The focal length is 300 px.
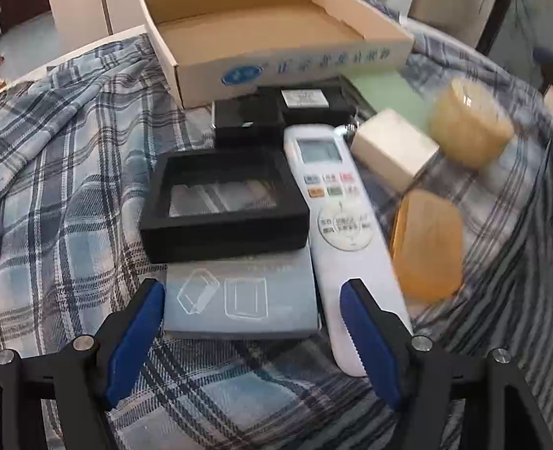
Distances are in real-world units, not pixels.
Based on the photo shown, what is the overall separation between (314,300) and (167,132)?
148 millimetres

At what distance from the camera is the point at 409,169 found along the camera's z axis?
0.559 ft

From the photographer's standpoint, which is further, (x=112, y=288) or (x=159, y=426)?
(x=112, y=288)

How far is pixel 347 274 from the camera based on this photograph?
13.5cm

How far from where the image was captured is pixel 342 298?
11.4 cm

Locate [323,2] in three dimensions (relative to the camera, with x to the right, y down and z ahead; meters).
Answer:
(0.071, -0.299, 0.320)

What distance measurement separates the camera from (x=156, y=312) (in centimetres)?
10.0

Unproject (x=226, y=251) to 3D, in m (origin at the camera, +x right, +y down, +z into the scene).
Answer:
(-0.021, 0.011, 0.123)

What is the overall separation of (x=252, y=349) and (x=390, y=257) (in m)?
0.081

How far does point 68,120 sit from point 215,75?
127mm

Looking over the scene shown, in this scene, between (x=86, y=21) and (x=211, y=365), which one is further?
(x=86, y=21)

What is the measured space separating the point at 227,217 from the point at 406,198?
4.27 inches

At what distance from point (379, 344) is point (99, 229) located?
5.79 inches

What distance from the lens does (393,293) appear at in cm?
13.2

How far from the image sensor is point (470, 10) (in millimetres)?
1489

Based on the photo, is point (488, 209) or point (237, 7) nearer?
point (488, 209)

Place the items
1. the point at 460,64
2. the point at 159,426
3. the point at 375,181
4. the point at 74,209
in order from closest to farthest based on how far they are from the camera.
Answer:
1. the point at 159,426
2. the point at 74,209
3. the point at 375,181
4. the point at 460,64

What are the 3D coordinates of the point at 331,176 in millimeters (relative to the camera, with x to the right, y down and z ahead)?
(31, -27, 164)

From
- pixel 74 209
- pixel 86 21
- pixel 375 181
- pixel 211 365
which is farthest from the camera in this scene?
pixel 86 21

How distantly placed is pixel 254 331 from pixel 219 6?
357 mm

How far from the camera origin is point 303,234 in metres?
0.127

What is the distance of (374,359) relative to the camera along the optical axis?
0.079m

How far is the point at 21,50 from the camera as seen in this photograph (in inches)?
65.70
